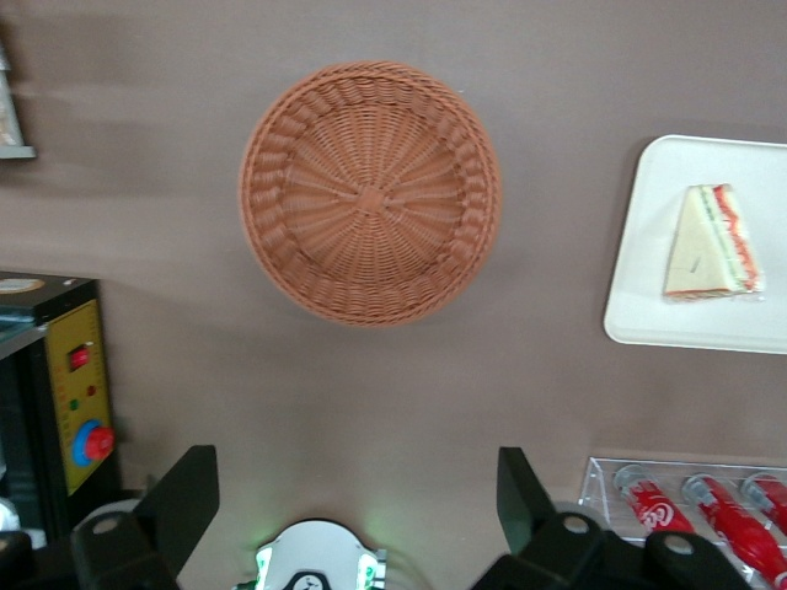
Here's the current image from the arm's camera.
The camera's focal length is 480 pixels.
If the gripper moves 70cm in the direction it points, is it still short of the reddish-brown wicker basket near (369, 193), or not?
no
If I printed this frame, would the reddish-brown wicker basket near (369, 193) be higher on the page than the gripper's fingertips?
yes
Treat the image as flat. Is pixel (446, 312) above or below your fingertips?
above
